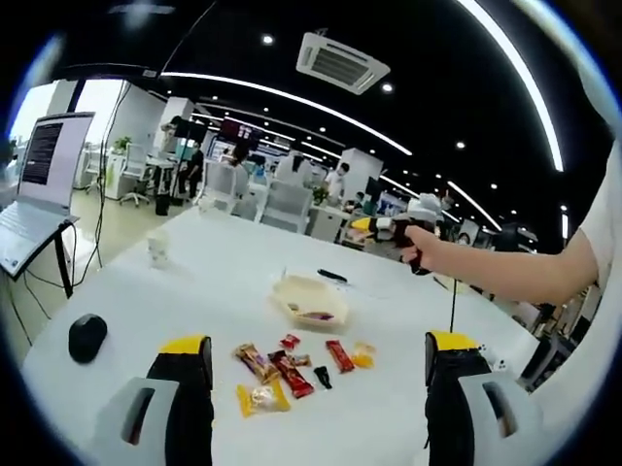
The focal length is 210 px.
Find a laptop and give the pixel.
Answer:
(45, 174)

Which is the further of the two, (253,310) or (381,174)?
(381,174)

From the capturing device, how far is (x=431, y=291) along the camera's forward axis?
101.1 centimetres

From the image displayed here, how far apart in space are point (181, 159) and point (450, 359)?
4.001 m

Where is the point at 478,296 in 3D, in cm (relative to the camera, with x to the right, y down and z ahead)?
(138.1, 47.6, 128.3)

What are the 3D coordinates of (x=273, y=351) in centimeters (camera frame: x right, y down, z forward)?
(-7.6, 20.6, 33.5)

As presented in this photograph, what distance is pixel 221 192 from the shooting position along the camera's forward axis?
1.958 metres

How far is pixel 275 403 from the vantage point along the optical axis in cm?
21.8

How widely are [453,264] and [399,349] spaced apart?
282 millimetres

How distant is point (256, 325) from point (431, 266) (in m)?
0.364

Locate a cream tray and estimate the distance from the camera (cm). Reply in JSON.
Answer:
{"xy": [309, 291], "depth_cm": 59.1}

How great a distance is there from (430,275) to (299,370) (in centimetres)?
140.5

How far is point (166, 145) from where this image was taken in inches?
115.12

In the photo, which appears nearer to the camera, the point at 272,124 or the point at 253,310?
the point at 253,310

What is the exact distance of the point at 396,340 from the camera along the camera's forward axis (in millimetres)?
487

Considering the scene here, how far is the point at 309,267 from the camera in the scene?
2.568 ft

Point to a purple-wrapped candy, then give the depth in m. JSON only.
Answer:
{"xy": [317, 316], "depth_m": 0.464}

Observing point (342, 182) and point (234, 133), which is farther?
point (342, 182)

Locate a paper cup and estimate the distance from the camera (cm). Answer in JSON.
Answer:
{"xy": [158, 249], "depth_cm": 39.7}

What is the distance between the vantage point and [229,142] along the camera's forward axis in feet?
7.851

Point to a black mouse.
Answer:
(86, 336)

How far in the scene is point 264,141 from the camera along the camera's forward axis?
5.130m
